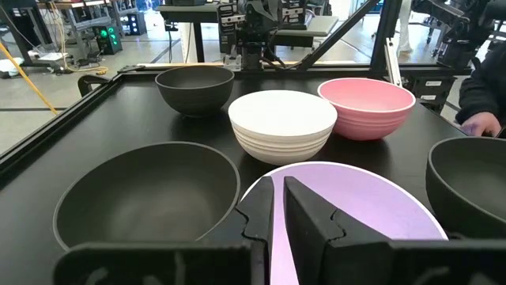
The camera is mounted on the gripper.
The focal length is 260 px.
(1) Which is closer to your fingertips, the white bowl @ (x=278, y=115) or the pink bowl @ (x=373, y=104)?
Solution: the white bowl
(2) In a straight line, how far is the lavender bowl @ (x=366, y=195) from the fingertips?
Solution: around 0.172 meters
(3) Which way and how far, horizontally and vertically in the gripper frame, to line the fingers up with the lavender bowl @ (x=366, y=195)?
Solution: right by 0.098 meters, down by 0.075 meters
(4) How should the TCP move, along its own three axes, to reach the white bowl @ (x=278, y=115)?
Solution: right by 0.028 meters, down by 0.045 meters, forward by 0.321 meters
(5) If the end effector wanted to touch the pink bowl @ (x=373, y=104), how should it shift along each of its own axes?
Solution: right by 0.207 meters, down by 0.034 meters, forward by 0.372 meters
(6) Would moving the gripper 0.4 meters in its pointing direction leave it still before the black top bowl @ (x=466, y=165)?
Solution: no
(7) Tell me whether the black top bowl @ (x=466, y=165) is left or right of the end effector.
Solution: right
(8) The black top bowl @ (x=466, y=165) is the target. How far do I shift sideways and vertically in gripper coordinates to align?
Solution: right by 0.248 meters, down by 0.074 meters
